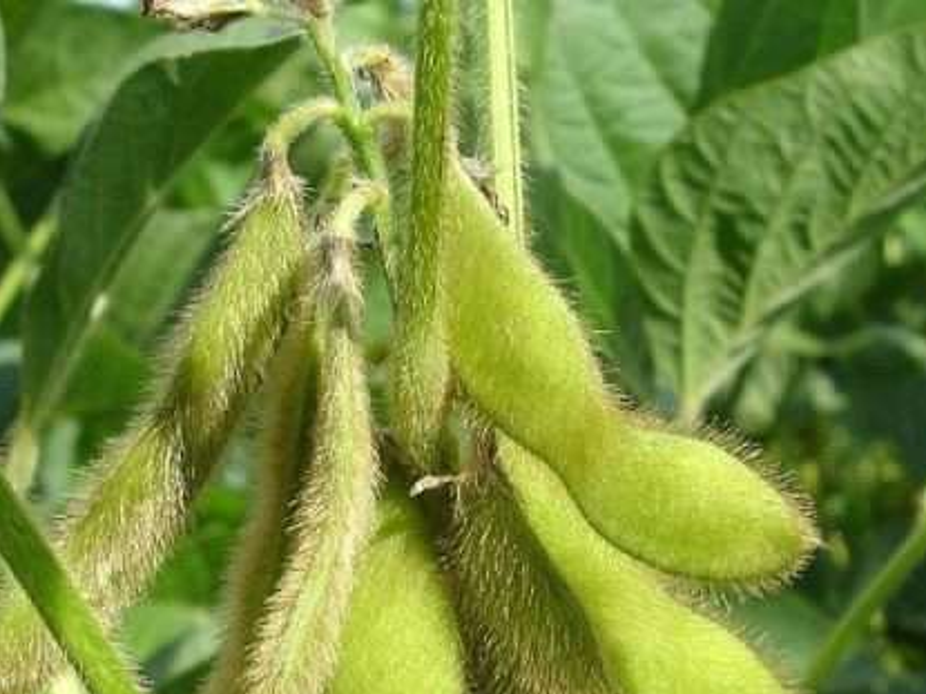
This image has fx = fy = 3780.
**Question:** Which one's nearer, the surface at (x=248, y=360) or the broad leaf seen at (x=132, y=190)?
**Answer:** The surface at (x=248, y=360)

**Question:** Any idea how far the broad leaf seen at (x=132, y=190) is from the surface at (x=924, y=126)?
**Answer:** 8.5 cm

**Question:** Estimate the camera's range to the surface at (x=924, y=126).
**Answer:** 39.0 cm

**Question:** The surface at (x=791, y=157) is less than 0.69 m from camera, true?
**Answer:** Yes

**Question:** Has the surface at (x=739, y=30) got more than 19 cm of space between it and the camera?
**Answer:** Yes

